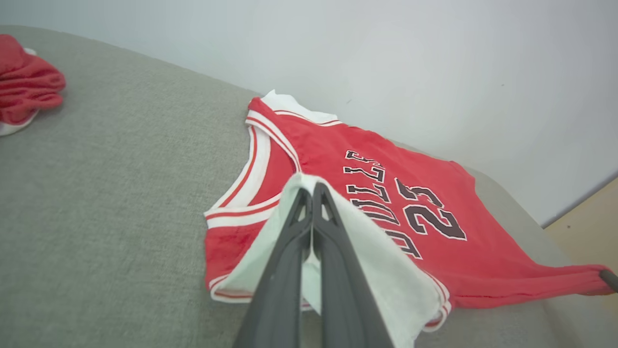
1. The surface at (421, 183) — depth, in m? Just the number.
0.347
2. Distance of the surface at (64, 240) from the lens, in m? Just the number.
0.140
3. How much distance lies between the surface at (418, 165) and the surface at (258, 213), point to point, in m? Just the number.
0.322
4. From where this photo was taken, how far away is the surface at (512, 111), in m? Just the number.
0.688
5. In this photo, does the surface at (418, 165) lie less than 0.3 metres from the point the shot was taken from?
No.
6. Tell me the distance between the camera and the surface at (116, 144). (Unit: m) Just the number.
0.200
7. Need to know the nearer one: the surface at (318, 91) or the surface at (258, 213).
surface at (258, 213)
